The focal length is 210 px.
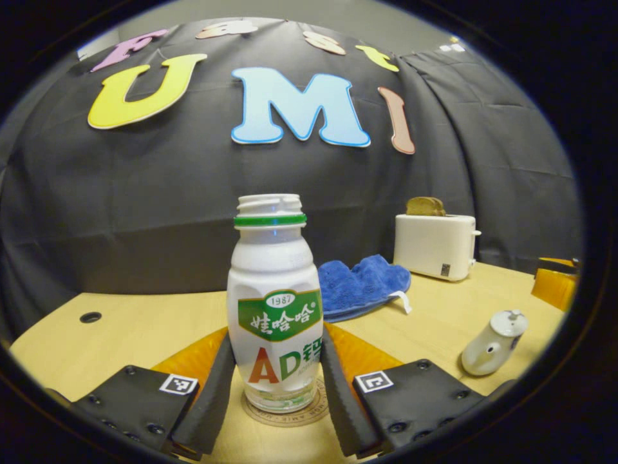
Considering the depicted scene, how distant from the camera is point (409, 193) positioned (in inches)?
23.45

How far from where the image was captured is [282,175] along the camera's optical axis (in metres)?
0.444

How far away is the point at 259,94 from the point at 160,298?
0.625 meters

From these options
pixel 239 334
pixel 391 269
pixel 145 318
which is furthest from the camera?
pixel 391 269

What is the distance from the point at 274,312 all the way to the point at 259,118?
0.483 meters

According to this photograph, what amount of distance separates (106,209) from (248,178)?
14.20 inches

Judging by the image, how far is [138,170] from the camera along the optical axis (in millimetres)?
325

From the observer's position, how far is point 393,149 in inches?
22.15

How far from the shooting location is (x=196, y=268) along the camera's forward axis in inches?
15.67

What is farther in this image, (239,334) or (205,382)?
(239,334)

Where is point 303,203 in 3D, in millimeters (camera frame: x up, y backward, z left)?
(73, -469, 12)

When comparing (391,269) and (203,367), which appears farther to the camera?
(391,269)

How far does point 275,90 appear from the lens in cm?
41.7

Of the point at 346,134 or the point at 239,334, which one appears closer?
the point at 239,334

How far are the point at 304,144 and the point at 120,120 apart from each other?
0.495 m

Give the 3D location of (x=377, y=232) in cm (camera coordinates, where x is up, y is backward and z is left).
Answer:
(-0.3, -55.6, -19.3)

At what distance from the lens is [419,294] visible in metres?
0.388

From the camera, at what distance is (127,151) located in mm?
306

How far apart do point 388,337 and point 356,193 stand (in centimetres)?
39.0

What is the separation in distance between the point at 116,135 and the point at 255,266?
22.13 inches

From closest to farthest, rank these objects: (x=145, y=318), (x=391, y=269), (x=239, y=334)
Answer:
(x=239, y=334) < (x=145, y=318) < (x=391, y=269)

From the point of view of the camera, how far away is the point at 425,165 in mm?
630

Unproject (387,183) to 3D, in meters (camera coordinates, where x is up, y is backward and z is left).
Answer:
(0.154, -0.550, -0.229)
